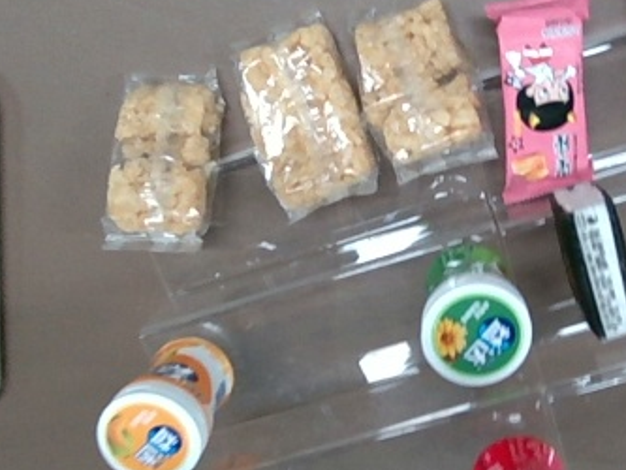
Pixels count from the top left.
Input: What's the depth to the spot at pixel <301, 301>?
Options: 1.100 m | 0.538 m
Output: 0.538 m
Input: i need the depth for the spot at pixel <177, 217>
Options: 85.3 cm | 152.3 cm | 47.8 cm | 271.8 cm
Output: 47.8 cm
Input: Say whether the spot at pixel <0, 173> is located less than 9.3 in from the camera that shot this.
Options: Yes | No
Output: No
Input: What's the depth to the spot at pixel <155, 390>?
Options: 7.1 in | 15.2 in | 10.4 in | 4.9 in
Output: 15.2 in
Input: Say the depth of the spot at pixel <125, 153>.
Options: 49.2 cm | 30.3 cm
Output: 49.2 cm
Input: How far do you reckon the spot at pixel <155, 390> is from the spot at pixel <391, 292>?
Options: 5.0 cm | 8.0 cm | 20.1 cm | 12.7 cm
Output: 20.1 cm
